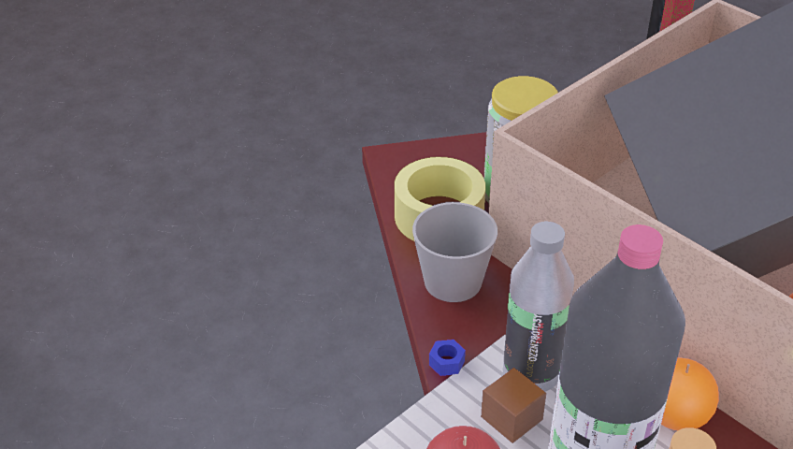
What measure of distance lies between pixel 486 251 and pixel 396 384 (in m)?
0.99

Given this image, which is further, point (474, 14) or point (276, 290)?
point (474, 14)

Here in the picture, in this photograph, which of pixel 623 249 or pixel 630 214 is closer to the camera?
pixel 623 249

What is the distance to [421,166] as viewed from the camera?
48.67 inches

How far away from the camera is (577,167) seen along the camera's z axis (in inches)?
48.61

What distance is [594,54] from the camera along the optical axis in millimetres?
2912

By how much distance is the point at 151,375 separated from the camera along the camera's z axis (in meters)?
2.05

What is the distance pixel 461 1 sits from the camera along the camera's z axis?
3.14 m

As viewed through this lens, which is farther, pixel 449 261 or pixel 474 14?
pixel 474 14

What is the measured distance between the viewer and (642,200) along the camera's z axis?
4.117ft

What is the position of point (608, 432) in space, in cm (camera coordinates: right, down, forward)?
(16.7, 16.4, 82.4)

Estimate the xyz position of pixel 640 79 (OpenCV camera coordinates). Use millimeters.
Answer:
(266, -158, 1138)

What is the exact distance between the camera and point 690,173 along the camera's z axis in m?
1.04

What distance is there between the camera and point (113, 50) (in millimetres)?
2947

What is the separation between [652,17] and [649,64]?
1468 mm

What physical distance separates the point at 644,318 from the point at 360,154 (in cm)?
185.5

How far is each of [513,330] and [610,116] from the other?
0.35 meters

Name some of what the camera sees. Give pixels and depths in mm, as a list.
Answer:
- cup (454,239): 1161 mm
- bottle (619,351): 765 mm
